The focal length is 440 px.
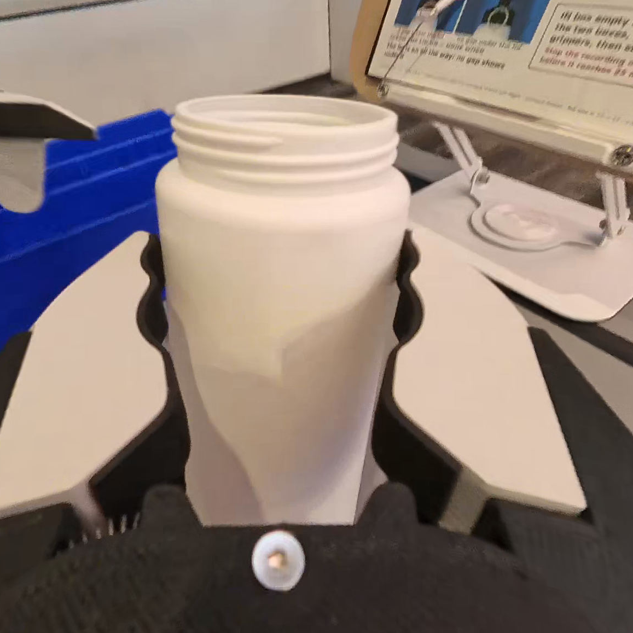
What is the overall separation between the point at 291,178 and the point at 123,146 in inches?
18.38

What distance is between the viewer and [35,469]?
0.065 m

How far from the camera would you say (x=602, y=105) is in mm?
266

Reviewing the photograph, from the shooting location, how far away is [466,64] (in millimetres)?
319

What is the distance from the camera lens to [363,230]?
0.104 metres

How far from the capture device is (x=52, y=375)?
78 mm

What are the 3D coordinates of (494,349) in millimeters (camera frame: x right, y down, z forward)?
(33, 5, 89)

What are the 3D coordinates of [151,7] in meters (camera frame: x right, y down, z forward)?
(-1.006, -1.889, 2.347)

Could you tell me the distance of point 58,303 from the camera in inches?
3.65

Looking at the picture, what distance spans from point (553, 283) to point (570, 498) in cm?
36.0

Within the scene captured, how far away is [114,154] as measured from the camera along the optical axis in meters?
0.470

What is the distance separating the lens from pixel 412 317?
0.325ft

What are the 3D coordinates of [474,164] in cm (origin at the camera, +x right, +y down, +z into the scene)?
(16.6, -16.8, 46.6)

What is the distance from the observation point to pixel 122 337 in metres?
0.086

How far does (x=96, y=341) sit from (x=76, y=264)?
26.5 cm
